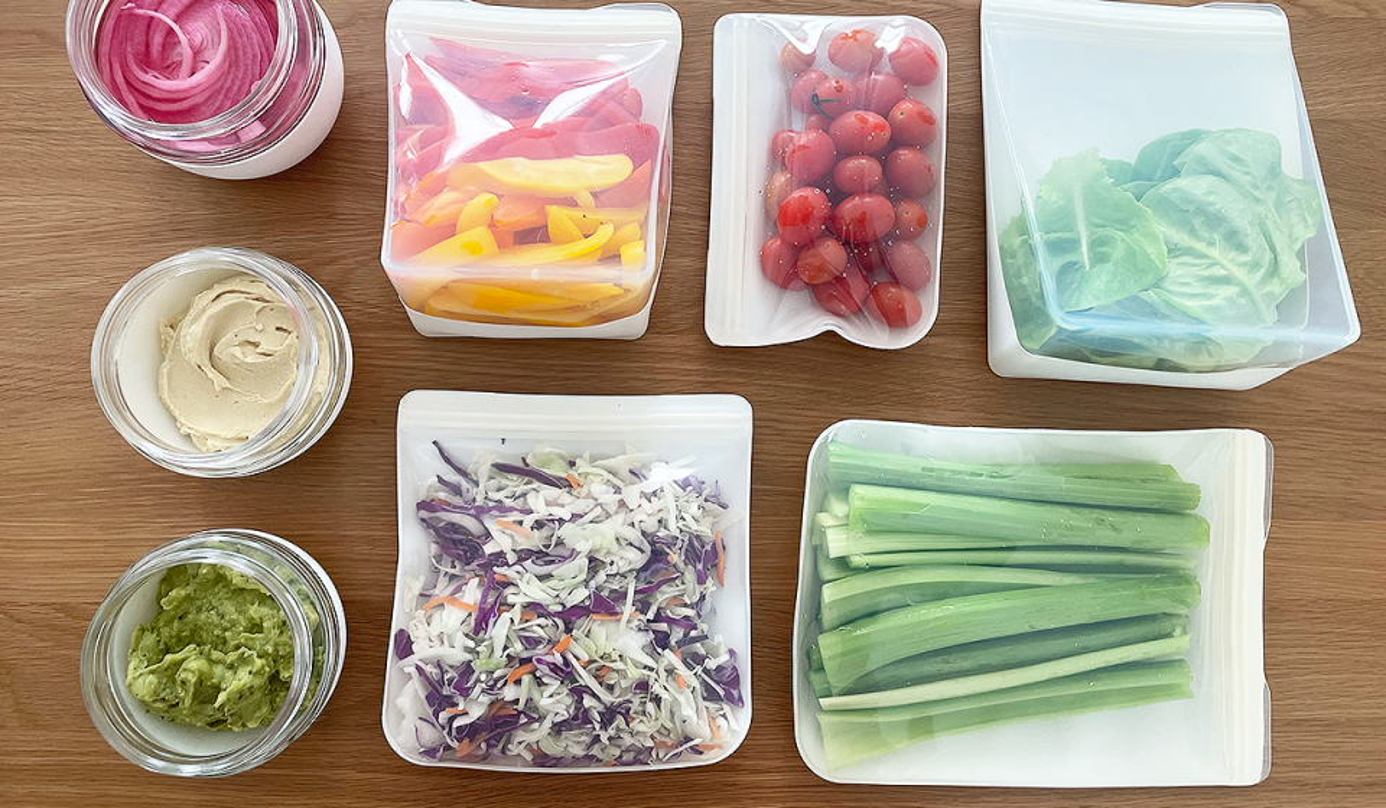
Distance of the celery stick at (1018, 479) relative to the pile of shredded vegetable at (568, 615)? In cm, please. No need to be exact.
About 22 centimetres.
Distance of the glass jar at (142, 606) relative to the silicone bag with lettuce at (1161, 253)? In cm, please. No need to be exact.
About 47 centimetres.
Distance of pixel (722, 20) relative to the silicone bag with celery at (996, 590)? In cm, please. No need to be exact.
About 30 centimetres.
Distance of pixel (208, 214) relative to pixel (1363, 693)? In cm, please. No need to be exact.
About 61 centimetres.
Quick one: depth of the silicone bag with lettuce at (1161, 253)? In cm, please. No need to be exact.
Its depth is about 47 centimetres.
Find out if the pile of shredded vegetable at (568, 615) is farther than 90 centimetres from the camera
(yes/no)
no
